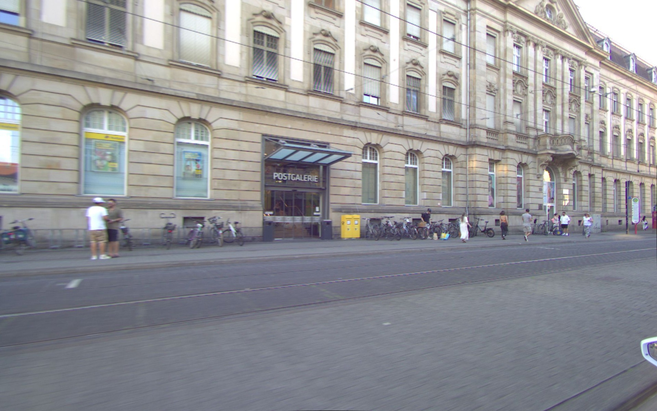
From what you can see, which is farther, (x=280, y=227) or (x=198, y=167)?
(x=280, y=227)

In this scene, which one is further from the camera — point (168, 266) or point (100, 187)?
point (100, 187)

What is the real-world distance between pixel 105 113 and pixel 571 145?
3389 centimetres

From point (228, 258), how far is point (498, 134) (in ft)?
77.3

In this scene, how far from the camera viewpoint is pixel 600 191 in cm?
3595

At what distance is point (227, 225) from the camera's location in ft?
48.6

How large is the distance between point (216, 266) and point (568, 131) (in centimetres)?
3507

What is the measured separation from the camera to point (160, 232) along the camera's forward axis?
13994 millimetres

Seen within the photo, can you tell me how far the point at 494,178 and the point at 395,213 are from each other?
10266 mm

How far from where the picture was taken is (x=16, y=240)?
10441mm

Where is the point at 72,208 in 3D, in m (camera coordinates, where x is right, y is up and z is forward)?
(-9.76, -0.03, 12.73)

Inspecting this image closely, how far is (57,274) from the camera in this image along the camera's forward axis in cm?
748

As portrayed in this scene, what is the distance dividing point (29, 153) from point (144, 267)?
808 centimetres

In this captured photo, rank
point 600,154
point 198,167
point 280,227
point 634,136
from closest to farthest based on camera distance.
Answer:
point 198,167 → point 280,227 → point 600,154 → point 634,136

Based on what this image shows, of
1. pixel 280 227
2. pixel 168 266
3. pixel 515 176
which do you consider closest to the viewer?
pixel 168 266

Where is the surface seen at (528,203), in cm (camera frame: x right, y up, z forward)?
(1585, 31, 2706)

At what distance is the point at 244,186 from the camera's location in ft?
53.6

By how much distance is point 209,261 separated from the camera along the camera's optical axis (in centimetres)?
936

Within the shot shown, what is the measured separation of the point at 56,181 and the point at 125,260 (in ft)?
22.0

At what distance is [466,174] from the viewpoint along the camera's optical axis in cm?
2439

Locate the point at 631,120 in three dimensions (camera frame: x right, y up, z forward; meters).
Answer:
(35.68, 9.96, 39.96)

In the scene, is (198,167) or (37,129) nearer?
(37,129)

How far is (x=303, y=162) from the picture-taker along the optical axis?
1827cm
